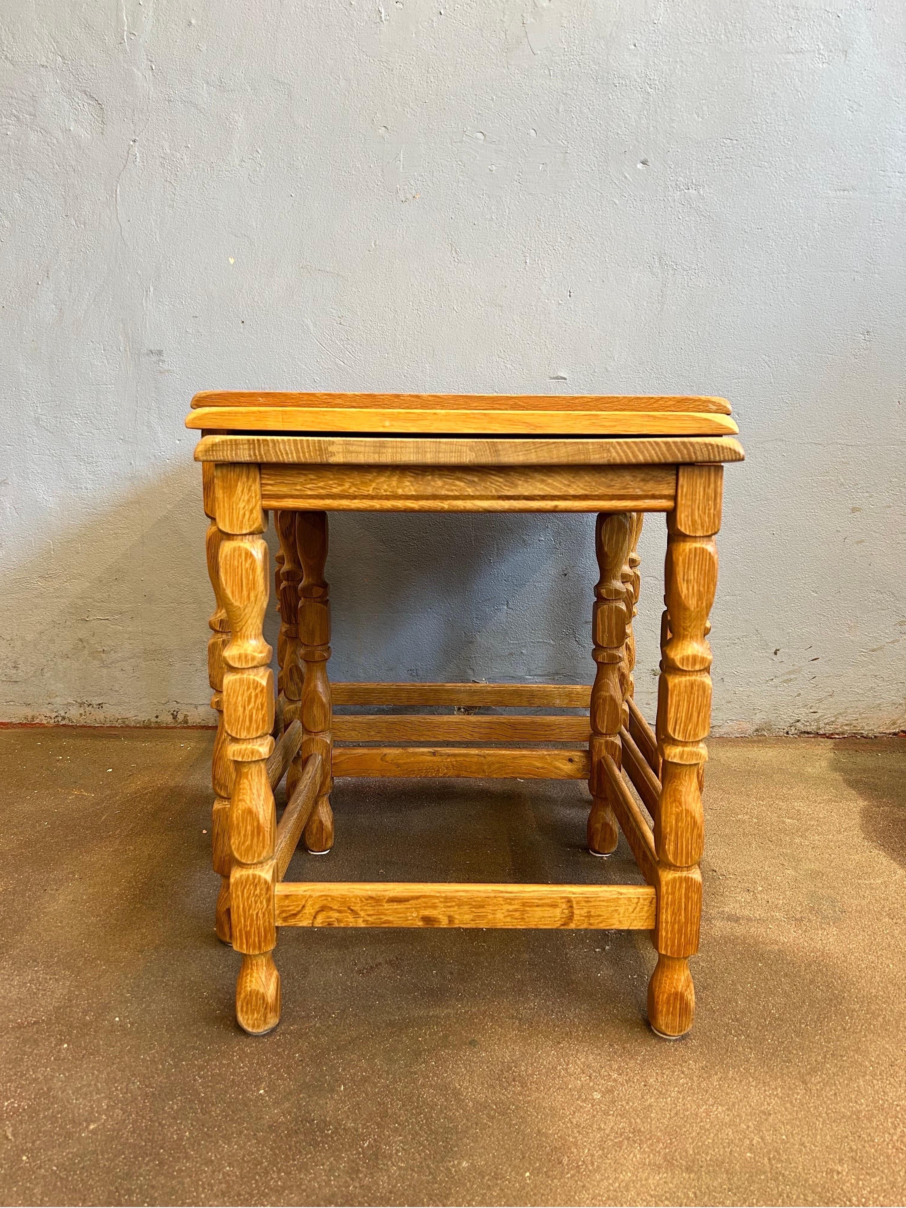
how far away is the table top @ [466, 414] from the camera in this shot
I need it in inches.
28.7
how far away is the turned wooden leg @ [249, 741] from the camera in this shot
I need it in inches.
29.8
how far away is the spot at pixel [386, 897] from the camera in this shot
I need it in inches.
30.7
how far away is the spot at pixel [79, 954] from the camera in this shot
I need it in inches.
34.5
how far away is the spot at pixel [229, 488] from the camera in this shot
I need it in inches.
28.7
